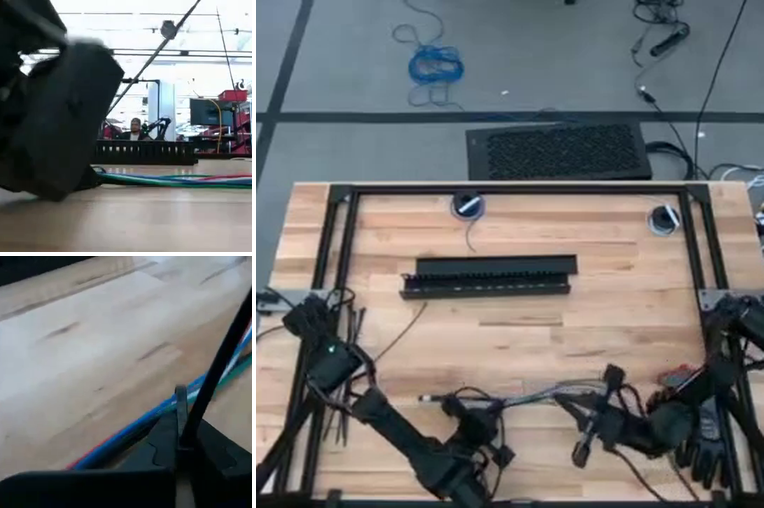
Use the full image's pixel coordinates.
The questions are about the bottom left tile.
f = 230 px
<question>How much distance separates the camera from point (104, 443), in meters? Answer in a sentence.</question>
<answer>The camera is separated from point (104, 443) by 0.129 m.</answer>
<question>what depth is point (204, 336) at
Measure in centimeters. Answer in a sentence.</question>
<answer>Seen from the camera, point (204, 336) lies at a depth of 19.1 cm.</answer>
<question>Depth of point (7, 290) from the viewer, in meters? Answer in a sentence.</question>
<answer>Measured from the camera, point (7, 290) is 0.265 m away.</answer>
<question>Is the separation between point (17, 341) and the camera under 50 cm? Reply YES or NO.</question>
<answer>YES</answer>
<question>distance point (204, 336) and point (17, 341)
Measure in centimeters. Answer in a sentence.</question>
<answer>The straight-line distance between point (204, 336) and point (17, 341) is 15.9 cm.</answer>
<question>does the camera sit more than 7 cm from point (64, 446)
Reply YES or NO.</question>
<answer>YES</answer>
